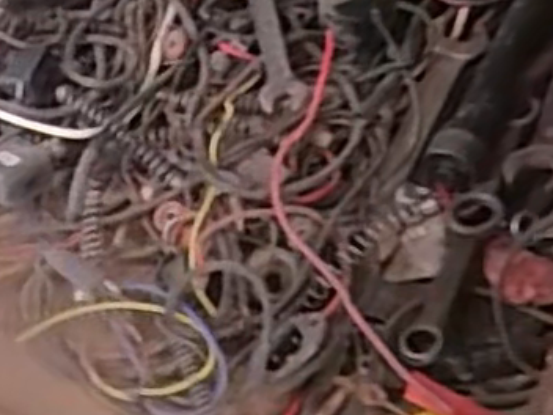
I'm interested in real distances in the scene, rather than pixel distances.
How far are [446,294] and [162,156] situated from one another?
0.17 meters

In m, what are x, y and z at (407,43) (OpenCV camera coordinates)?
(0.077, -0.096, 0.573)

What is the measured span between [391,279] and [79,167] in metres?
0.18

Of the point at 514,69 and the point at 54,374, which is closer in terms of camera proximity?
the point at 54,374

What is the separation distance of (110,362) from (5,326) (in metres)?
0.06

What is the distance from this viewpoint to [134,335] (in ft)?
1.62

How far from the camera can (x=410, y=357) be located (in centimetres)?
45.6

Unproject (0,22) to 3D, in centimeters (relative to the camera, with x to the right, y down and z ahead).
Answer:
(-17.3, -11.6, 61.1)

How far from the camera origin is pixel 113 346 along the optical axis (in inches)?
19.33

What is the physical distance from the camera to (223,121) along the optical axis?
551mm

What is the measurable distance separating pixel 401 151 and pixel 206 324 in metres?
0.14

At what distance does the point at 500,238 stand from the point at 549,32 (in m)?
0.15

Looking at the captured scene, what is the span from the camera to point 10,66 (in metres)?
0.59

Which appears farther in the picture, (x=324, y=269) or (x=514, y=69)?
(x=514, y=69)

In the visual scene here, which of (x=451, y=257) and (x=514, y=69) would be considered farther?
(x=514, y=69)

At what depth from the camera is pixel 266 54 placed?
57.8 centimetres

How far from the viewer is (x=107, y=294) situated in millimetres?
501

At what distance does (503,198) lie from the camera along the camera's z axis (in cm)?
51.7

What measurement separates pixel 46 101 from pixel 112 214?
0.284ft

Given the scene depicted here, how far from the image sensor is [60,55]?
598 mm

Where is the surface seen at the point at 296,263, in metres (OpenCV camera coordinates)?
(0.010, 0.028, 0.501)
